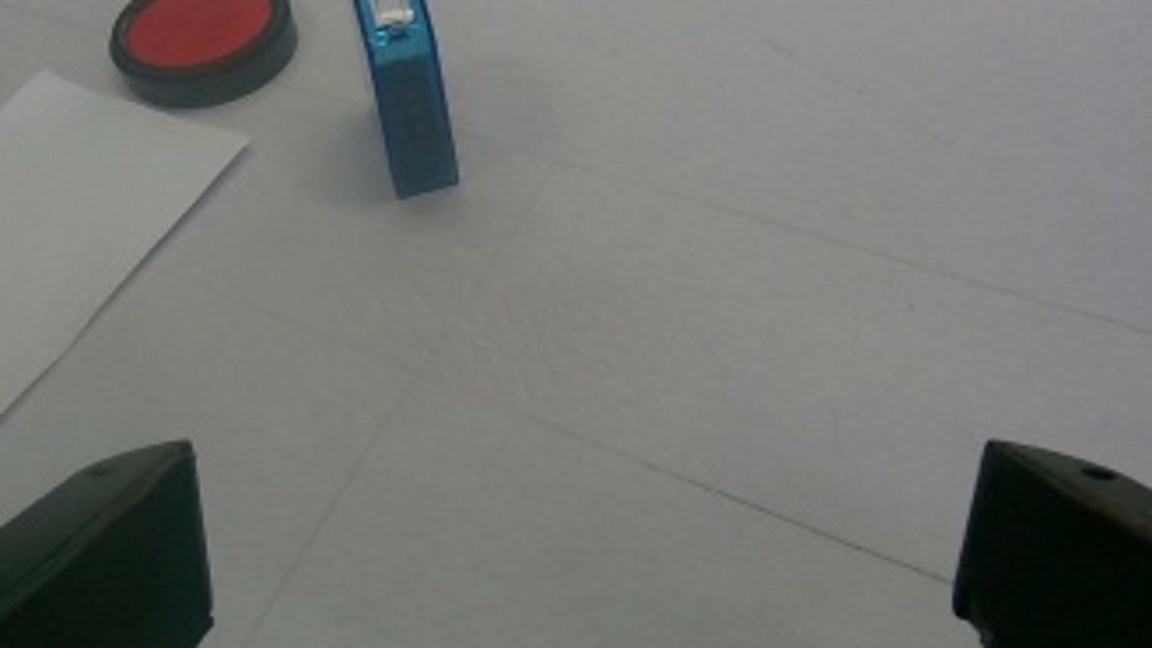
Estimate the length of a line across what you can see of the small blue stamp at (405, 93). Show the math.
Actual size: about 1.9 cm
Opposite edges: (377, 100), (442, 86)
Size in the image = sqrt((442 - 377)^2 + (100 - 86)^2) = 66 px
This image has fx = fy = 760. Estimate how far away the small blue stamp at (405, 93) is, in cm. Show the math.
Depth = focal length * actual size / size in the image = 760 * 1.9 / 66 = 21.9 cm
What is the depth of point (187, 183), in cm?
25.7
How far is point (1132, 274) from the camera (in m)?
0.210
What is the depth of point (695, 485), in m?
0.190
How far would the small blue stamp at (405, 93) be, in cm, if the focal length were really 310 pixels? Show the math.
Depth = focal length * actual size / size in the image = 310 * 1.9 / 66 = 8.9 cm
